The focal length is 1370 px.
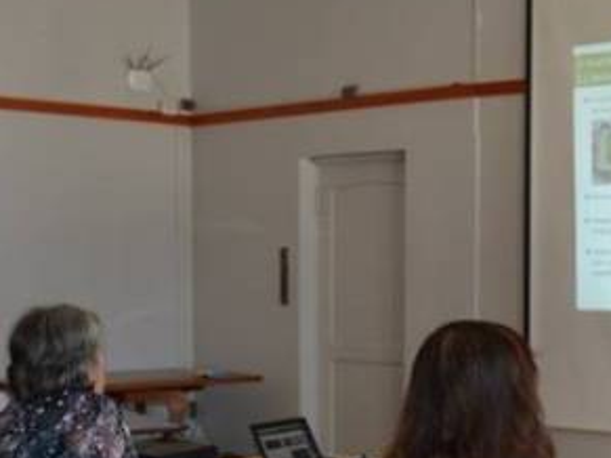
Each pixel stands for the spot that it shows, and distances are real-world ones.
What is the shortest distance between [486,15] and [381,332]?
1.94 m

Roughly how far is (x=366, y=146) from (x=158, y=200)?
1622 mm

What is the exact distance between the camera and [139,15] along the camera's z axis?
28.7 feet

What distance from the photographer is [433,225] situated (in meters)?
7.56

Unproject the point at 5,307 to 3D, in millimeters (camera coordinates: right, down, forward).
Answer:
(-1743, 465, 8088)

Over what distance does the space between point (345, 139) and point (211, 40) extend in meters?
1.37

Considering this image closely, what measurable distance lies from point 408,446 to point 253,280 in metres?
6.43

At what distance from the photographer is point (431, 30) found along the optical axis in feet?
24.8

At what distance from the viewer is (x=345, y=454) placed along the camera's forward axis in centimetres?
813

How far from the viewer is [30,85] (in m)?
8.22

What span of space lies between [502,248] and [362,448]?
1.60 meters

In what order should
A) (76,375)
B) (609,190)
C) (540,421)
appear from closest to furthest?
(540,421) → (76,375) → (609,190)

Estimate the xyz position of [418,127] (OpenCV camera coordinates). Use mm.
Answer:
(632, -561, 7626)

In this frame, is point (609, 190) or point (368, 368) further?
point (368, 368)

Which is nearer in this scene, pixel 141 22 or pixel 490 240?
pixel 490 240

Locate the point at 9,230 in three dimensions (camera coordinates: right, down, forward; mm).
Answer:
(-1715, 14, 8113)

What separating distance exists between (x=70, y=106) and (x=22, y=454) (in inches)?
213

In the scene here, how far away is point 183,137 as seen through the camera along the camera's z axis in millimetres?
8982

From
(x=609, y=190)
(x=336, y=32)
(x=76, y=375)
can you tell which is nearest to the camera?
(x=76, y=375)

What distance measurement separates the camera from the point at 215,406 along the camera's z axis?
343 inches

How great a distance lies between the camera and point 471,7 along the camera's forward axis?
24.3ft

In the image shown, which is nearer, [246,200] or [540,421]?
[540,421]

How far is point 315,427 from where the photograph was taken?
27.2 ft
